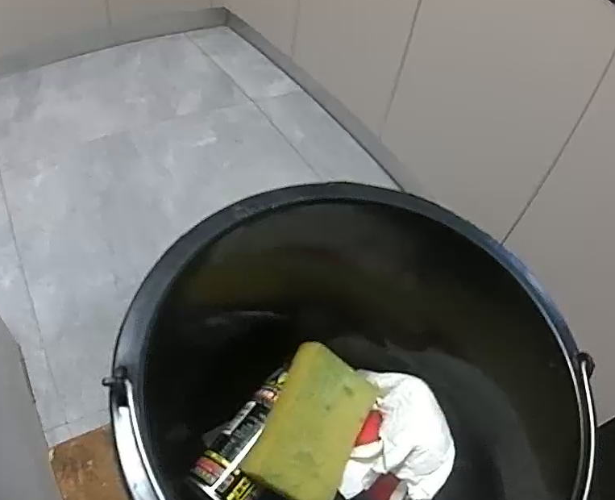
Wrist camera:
Operator: Which is at a greater distance from the camera, the surface at (x=324, y=326) or the surface at (x=69, y=316)?
Robot: the surface at (x=69, y=316)
Operator: So how far away from us is the surface at (x=302, y=151) in this picture?
Robot: 1360 mm
Operator: Tell me: the surface at (x=330, y=426) or the surface at (x=427, y=193), which is nearer the camera?
Robot: the surface at (x=330, y=426)
Operator: Which one is closer up, the surface at (x=442, y=452) or the surface at (x=117, y=489)?
Robot: the surface at (x=442, y=452)
Operator: What's the as-the-crow-flies distance from the surface at (x=442, y=452) to the surface at (x=427, y=193)?
Robot: 988 mm
